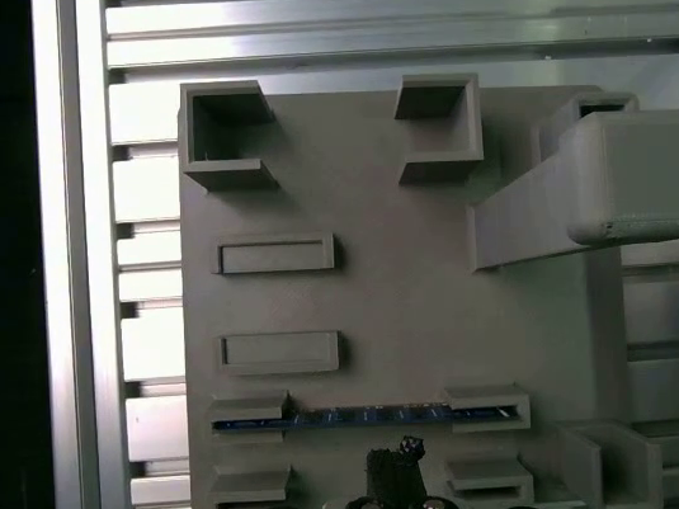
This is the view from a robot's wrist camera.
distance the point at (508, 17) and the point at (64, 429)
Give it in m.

0.308 m

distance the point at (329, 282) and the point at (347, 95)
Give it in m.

0.093 m

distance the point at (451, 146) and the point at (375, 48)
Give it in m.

0.066 m

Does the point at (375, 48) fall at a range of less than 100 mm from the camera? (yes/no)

no

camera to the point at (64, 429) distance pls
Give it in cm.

24.9 cm

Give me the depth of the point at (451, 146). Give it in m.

0.247 m

